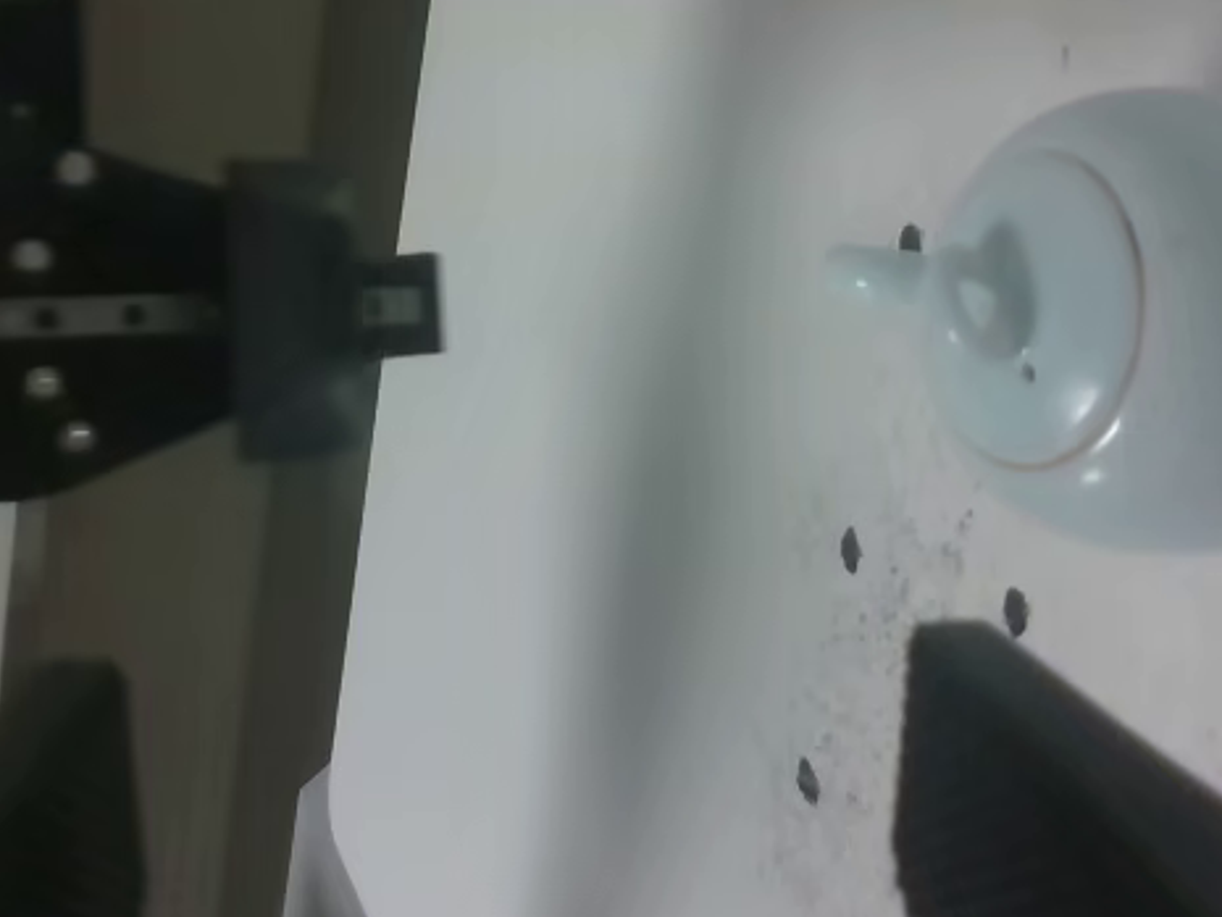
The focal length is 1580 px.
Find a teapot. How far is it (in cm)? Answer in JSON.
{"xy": [1097, 292], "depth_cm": 23.7}
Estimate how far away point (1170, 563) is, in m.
0.317
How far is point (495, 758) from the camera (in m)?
0.676
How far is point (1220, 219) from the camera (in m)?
0.236
